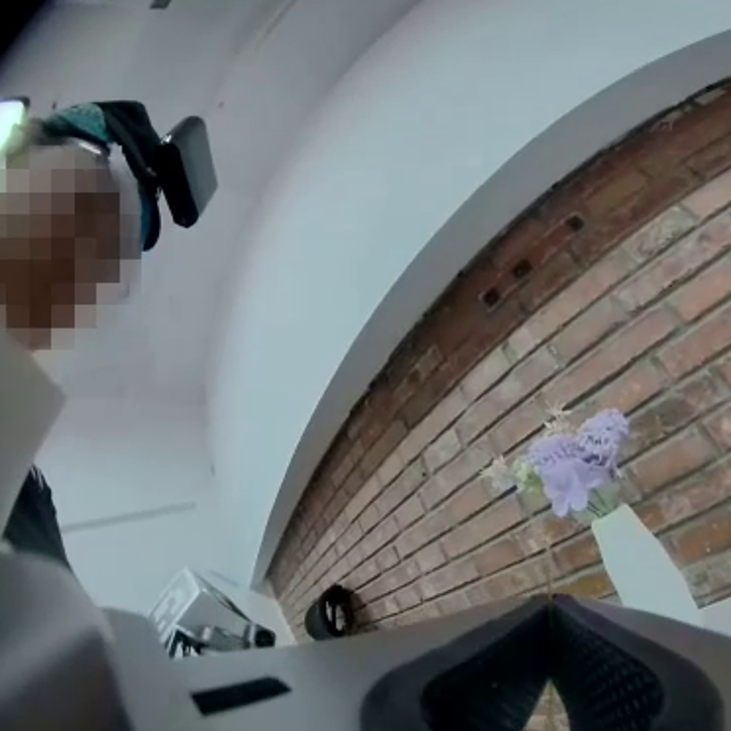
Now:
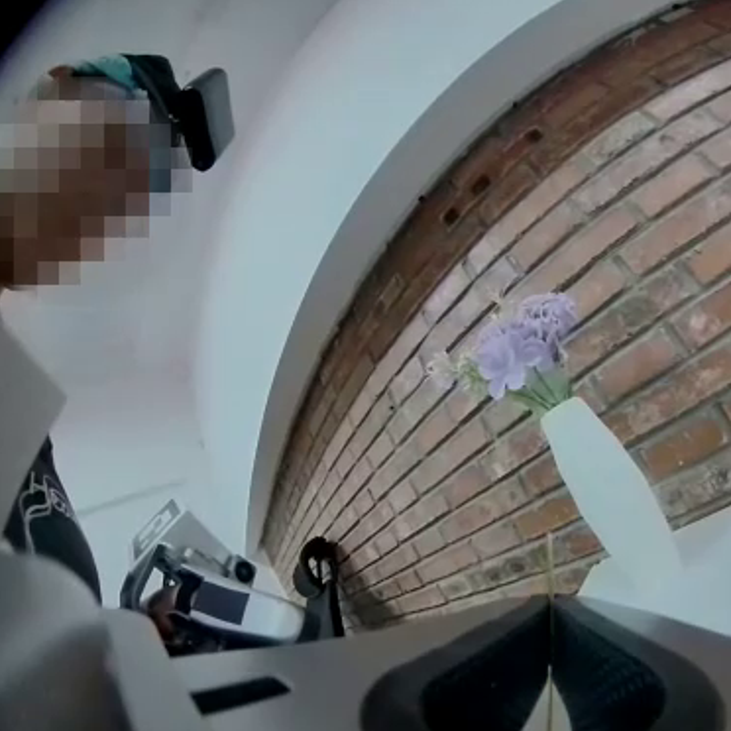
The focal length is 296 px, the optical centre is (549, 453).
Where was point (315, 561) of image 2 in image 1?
[330, 606]
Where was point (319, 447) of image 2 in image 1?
[341, 498]
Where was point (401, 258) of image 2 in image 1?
[439, 330]
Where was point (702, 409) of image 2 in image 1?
[729, 504]
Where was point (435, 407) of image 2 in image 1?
[470, 480]
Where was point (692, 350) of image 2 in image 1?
[722, 450]
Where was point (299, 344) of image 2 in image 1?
[332, 404]
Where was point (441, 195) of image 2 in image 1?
[480, 273]
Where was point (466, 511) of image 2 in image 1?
[497, 580]
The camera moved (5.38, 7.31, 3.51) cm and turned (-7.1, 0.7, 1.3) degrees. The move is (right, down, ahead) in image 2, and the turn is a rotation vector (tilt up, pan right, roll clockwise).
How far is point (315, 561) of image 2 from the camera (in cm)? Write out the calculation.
In image 1: (330, 606)
Lens distortion: too large to triangulate
Depth by eye ≈ 85.2 cm
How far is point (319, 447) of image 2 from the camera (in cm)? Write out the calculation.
In image 1: (341, 498)
Lens distortion: too large to triangulate
Depth by eye ≈ 77.8 cm
